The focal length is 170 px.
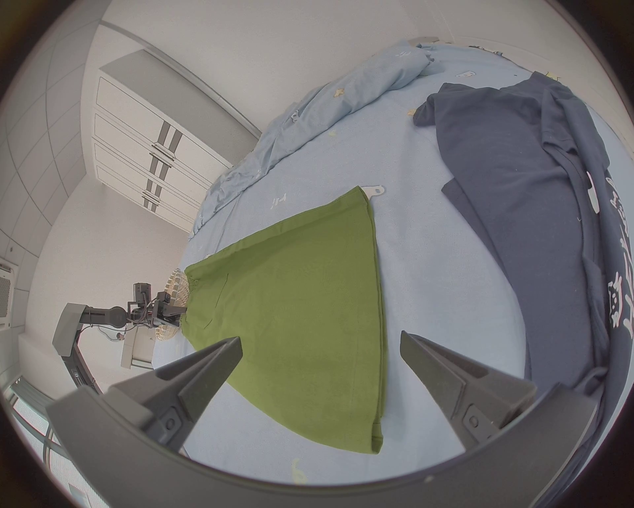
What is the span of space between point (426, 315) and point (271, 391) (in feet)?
0.57

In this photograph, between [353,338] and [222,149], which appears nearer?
[353,338]

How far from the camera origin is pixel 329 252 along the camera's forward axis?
0.683 feet

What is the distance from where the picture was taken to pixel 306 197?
31.3 centimetres

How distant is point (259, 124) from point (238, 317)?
1.71 m

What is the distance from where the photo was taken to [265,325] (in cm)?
21.0

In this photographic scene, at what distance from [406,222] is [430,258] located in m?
0.05

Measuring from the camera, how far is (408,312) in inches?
5.19

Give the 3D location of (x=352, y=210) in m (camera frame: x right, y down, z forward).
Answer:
(0.047, -0.057, 0.217)

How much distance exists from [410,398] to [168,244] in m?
3.11

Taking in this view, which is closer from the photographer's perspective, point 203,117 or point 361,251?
point 361,251

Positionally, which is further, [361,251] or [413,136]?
[413,136]

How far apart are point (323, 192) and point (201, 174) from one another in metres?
1.49

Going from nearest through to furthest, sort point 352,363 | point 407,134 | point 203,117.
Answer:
1. point 352,363
2. point 407,134
3. point 203,117

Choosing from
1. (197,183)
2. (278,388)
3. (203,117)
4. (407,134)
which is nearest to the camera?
(278,388)

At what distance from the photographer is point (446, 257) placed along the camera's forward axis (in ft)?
0.42

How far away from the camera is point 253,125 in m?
1.29

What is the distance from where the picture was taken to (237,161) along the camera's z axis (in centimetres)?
118.8

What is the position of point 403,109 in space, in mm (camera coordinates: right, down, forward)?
(171, -285, 251)

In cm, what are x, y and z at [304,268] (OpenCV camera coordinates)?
(-1.5, 1.7, 21.8)

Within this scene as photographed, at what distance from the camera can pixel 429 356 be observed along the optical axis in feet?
0.19

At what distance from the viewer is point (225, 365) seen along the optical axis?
0.07 metres

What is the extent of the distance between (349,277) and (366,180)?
0.15 metres
